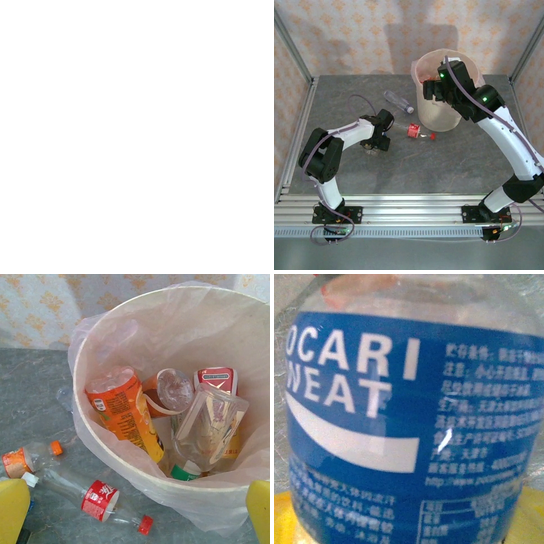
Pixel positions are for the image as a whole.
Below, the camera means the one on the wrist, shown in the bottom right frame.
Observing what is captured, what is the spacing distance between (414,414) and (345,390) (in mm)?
18

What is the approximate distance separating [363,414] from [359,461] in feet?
0.036

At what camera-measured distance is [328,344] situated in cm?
5.4

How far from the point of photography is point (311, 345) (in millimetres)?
56

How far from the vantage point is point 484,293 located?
0.080 m

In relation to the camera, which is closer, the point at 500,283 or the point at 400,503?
the point at 400,503

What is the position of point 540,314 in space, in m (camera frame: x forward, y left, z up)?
(0.081, -0.047, 0.034)

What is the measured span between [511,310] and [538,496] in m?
0.065

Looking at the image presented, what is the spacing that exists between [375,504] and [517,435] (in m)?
0.041

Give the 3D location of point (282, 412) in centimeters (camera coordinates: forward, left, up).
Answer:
(10.9, 6.4, -0.2)

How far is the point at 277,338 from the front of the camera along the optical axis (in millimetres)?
99

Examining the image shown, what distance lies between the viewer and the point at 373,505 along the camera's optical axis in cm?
5.2

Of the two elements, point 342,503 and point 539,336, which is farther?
point 539,336

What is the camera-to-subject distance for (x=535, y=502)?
0.071 m

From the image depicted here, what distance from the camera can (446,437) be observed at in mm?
52

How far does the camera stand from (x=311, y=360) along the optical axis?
5.6cm

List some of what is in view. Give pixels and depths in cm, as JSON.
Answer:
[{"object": "blue-label bottle", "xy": [412, 431], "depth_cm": 5.1}]
